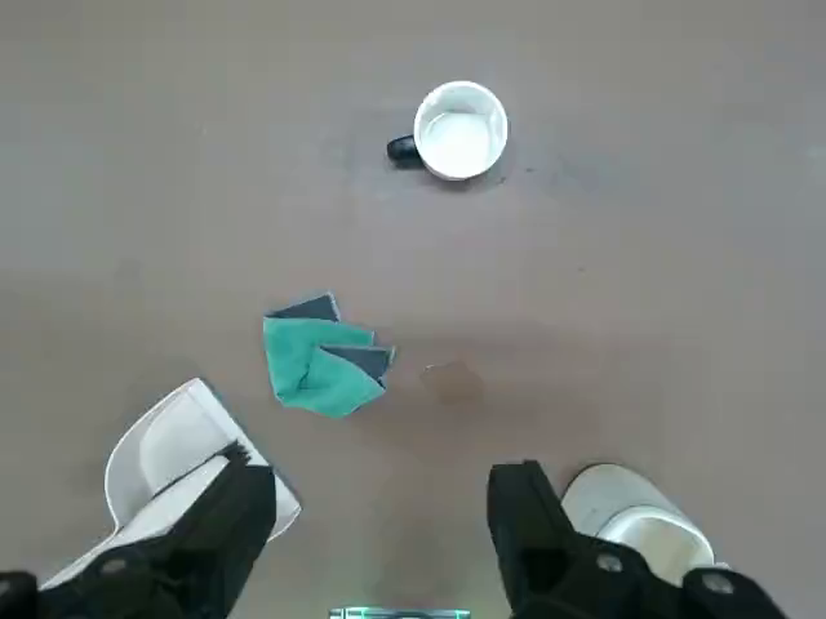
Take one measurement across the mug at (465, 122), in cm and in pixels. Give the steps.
True size ≈ 9.7 cm
Endpoints: (428, 170), (490, 92)
Apparent size = √((490 - 428)² + (170 - 92)²) = 100 px
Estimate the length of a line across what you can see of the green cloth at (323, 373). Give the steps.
True size ≈ 11.9 cm
Endpoints: (323, 320), (323, 414)
Apparent size = 414 - 320 = 94 px
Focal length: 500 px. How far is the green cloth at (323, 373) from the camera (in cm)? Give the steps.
Distance = focal length · true size / apparent size = 500 · 11.9 / 94 = 63.3 cm
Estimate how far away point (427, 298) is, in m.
0.622
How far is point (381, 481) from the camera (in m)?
0.664
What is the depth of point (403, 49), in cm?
57.1
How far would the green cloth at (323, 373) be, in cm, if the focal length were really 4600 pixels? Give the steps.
Distance = focal length · true size / apparent size = 4600 · 11.9 / 94 = 582.3 cm
